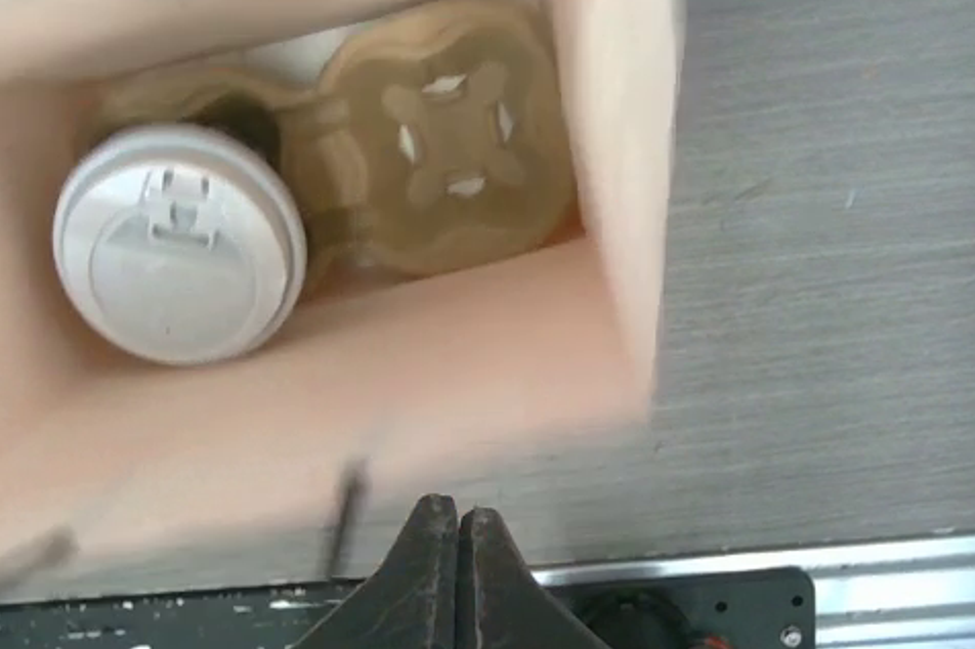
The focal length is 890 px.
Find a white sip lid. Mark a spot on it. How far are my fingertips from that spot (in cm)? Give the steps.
Where the fingertips would meet: at (458, 513), depth ≈ 14.9 cm
White sip lid: at (177, 220), depth ≈ 27.8 cm
Forward = object depth - fingertip depth = 27.8 - 14.9 = 12.9 cm
Right of the fingertips ≈ -9.1 cm
Down from the fingertips ≈ -7.7 cm
Straight-line distance = √(forward² + right² + down²) = √(12.9² + (-9.1)² + (-7.7)²) = 17.6 cm
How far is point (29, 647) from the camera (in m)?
0.518
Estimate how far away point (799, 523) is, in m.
0.469
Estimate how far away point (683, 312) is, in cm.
43.7
